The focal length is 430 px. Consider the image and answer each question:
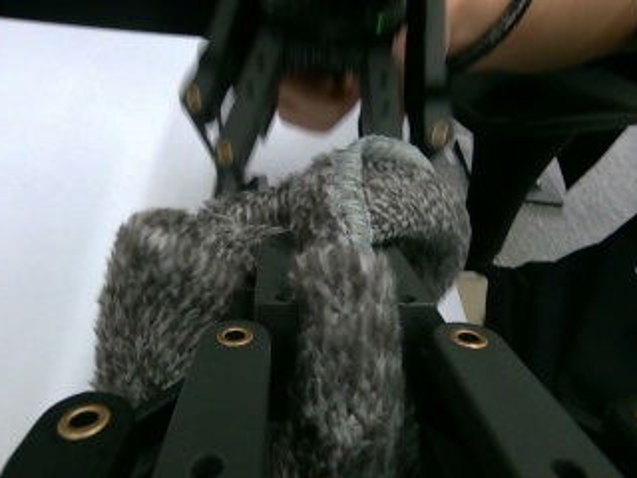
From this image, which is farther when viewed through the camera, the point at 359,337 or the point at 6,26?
the point at 6,26

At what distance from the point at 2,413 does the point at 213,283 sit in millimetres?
179

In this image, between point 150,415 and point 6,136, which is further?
point 6,136

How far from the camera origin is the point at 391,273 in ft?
0.256

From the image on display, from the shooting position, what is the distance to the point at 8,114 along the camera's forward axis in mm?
328

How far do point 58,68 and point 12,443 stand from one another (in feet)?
1.090

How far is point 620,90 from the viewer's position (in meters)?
0.449

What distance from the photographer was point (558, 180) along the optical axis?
143.8cm

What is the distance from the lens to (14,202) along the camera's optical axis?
27.4cm

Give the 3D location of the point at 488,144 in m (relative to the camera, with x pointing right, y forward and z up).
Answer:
(0.171, 0.449, 0.096)

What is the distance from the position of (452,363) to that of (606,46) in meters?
0.409

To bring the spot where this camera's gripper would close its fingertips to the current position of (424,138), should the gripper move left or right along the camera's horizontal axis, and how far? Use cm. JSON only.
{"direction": "right", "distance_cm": 3.3}

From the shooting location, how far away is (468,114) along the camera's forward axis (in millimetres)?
386

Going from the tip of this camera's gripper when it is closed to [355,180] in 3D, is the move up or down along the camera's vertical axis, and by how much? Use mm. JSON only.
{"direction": "up", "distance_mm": 19}

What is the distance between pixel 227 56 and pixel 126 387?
111 mm

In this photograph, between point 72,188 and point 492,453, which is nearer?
point 492,453

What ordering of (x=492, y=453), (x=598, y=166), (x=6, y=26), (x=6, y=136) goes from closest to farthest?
(x=492, y=453) → (x=6, y=136) → (x=6, y=26) → (x=598, y=166)

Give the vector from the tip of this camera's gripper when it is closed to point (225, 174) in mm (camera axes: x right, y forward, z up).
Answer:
(-34, 33, 29)

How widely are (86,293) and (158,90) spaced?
0.216 m

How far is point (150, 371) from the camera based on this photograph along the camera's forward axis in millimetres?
98

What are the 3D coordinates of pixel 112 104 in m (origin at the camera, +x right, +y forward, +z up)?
(-0.178, 0.357, 0.116)

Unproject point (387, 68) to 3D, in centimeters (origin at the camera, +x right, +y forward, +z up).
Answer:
(2.3, 14.8, 5.8)

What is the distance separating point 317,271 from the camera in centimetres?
7.8

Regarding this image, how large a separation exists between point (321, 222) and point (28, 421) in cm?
19.8

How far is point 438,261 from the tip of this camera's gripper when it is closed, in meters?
0.029

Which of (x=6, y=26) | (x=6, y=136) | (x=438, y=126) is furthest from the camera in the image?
(x=6, y=26)

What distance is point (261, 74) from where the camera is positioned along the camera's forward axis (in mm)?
147
